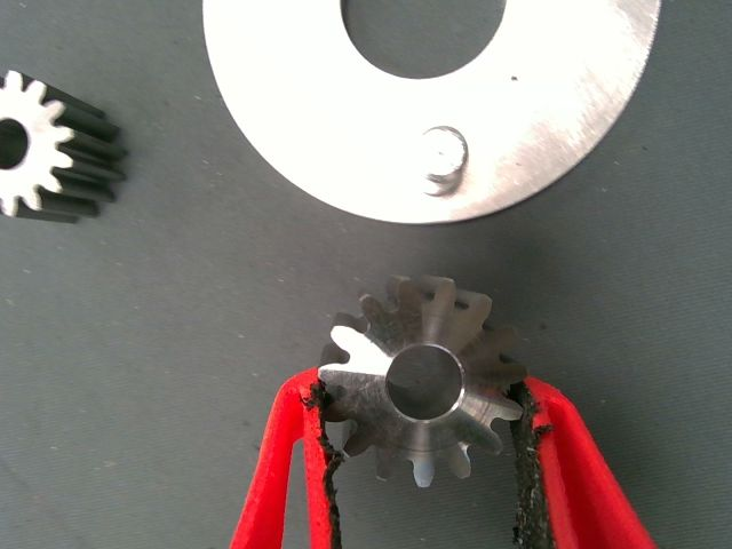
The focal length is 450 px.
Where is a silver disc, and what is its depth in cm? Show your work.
Position in the image: (339, 125)
Edges: (231, 111), (620, 111)
Apparent size = 620 - 231 = 389 px
Actual size ≈ 11.9 cm
Distance = focal length × actual size / apparent size = 450 × 11.9 / 389 = 13.8 cm
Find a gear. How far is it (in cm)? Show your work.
Position in the image: (415, 371)
Edges: (422, 278), (422, 486)
Apparent size = 486 - 278 = 208 px
Actual size ≈ 4.2 cm
Distance = focal length × actual size / apparent size = 450 × 4.2 / 208 = 9.1 cm
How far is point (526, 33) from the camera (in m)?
0.13
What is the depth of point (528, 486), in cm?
7.6
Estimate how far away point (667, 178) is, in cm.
13.5
